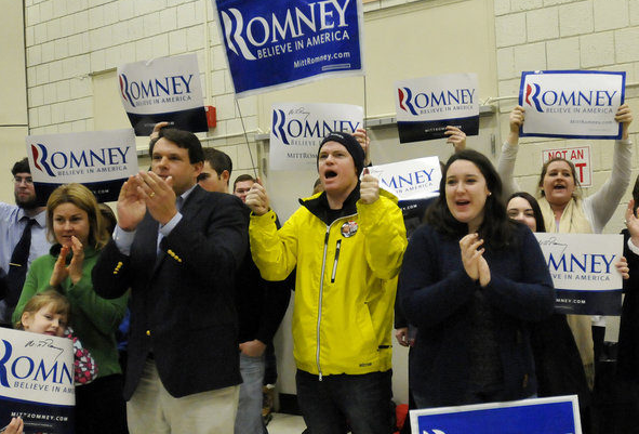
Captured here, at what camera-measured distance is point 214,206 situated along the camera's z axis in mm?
2712

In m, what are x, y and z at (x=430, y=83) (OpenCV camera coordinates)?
(0.61, -0.73, 4.04)

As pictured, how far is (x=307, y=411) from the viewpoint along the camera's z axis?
2.83 m

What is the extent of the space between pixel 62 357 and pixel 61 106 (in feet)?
17.5

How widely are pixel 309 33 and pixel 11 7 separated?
5.61m

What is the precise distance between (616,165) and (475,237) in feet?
5.44

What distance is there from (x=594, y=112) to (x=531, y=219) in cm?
77

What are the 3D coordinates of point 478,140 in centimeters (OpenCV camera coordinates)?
(110, -53, 510)

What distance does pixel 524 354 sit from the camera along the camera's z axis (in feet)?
8.15

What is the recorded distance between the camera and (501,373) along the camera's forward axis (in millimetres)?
2462

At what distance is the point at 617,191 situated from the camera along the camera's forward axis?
3.74m

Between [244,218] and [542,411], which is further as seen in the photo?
[244,218]

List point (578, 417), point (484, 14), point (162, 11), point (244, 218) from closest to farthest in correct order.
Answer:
point (578, 417), point (244, 218), point (484, 14), point (162, 11)

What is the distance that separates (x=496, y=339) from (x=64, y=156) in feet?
7.82

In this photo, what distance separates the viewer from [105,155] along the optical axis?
3739 millimetres

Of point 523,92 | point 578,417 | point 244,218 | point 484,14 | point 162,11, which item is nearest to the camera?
point 578,417

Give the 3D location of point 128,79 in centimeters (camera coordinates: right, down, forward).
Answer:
(-102, -73, 396)

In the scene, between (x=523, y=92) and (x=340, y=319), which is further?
(x=523, y=92)

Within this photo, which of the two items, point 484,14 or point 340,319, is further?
point 484,14

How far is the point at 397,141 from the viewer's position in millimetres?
5407

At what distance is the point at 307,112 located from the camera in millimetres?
3775

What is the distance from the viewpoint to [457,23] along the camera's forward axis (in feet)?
17.0

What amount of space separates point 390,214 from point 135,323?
1001 millimetres
